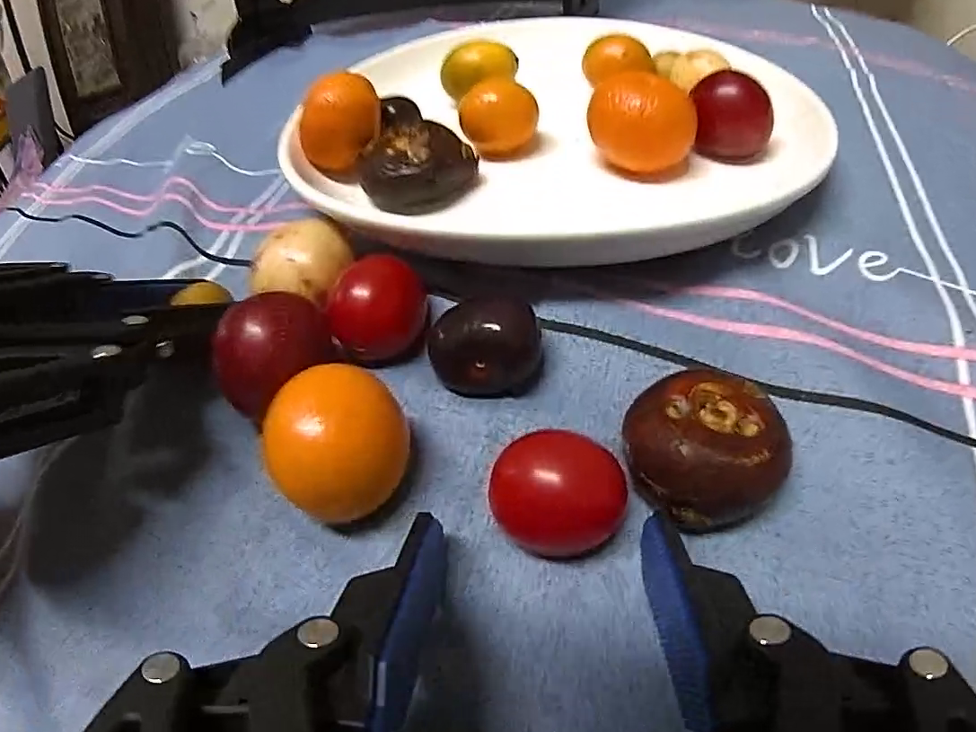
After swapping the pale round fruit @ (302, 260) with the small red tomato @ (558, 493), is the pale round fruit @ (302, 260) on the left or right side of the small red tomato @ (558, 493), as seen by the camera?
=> Right.
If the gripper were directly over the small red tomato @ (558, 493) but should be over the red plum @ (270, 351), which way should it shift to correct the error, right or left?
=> Left.
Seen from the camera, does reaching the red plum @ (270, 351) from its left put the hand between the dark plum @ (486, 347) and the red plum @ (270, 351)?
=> No.
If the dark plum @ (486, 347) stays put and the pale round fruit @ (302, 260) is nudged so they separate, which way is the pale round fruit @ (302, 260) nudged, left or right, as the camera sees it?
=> Left.
